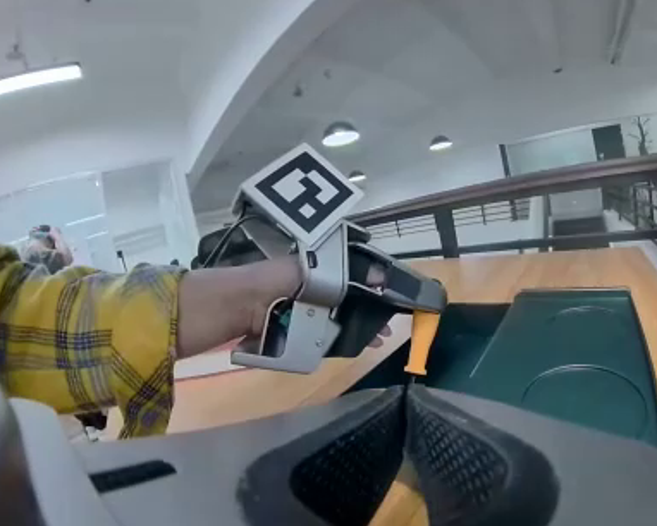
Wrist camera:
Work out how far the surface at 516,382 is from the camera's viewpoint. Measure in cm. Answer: 14.5 centimetres.
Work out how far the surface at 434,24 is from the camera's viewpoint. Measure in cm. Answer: 227.4 centimetres.
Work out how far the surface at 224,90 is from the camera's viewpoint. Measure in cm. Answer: 173.3 centimetres.
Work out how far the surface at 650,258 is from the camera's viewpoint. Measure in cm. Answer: 27.7 centimetres.
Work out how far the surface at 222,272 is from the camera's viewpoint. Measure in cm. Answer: 20.2 centimetres.
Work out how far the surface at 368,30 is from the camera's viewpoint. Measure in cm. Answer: 239.7 centimetres.
